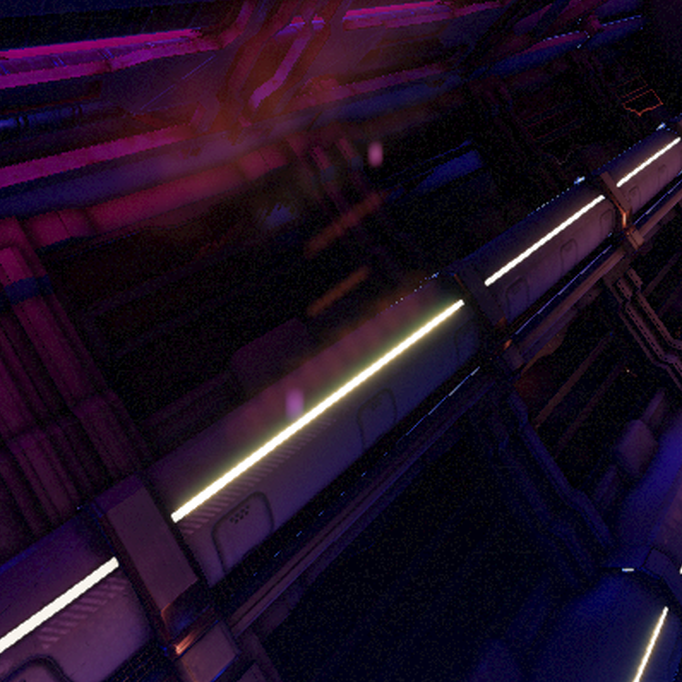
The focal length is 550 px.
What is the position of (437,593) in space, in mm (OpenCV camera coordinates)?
(1236, 3129, 7533)

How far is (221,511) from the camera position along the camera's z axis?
204 inches

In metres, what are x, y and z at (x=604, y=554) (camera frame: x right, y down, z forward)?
(3.79, 2.98, 8.44)

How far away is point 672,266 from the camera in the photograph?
13.4 meters

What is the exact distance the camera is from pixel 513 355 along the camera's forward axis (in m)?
7.81

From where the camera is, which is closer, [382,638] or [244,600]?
[244,600]

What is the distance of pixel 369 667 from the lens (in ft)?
22.4

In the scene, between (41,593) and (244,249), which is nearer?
(41,593)

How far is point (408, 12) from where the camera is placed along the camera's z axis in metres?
7.78

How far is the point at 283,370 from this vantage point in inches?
272

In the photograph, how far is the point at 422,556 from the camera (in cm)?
749

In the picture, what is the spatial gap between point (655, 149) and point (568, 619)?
33.5ft

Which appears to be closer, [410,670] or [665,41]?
[410,670]

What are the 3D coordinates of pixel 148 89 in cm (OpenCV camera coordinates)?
(-168, -220, 451)

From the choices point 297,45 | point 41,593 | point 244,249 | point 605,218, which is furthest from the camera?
point 605,218

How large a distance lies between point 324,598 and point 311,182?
5427 millimetres

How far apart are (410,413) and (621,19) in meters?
15.4

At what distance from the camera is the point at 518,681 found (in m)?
7.30

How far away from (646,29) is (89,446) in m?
19.9

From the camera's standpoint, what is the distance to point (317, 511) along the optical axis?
20.1 feet

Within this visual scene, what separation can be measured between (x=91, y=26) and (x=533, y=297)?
7.03 meters

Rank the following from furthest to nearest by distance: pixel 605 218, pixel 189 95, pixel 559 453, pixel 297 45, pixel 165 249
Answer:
1. pixel 605 218
2. pixel 559 453
3. pixel 165 249
4. pixel 297 45
5. pixel 189 95

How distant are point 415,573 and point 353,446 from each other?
88.4 inches
